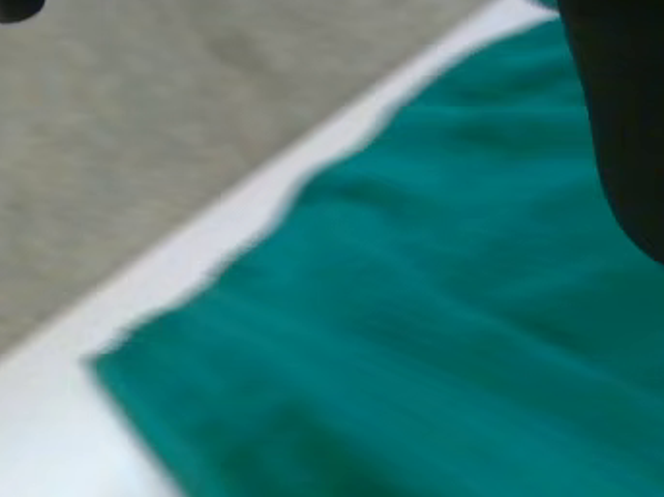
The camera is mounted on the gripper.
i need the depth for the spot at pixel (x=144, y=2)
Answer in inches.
24.9 inches.

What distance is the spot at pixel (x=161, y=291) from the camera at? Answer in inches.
22.0 inches.

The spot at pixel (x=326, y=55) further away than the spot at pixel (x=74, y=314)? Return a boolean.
True

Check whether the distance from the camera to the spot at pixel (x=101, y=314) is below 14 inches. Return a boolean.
False

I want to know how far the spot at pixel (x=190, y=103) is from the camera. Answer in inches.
26.2 inches.

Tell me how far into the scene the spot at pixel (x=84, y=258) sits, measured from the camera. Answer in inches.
25.2 inches.

